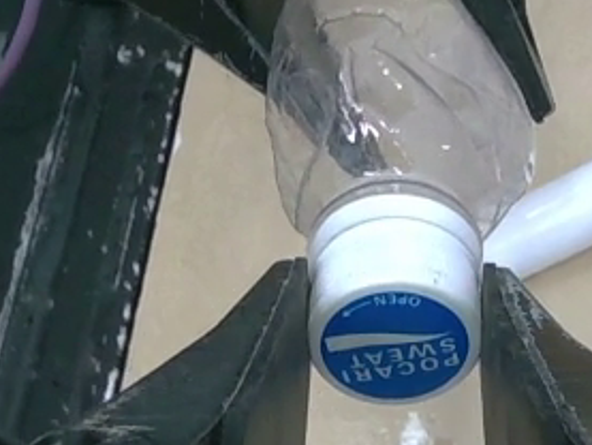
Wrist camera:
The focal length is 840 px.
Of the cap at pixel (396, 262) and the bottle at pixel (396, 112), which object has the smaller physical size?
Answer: the cap
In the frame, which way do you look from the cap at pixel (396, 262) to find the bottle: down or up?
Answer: up
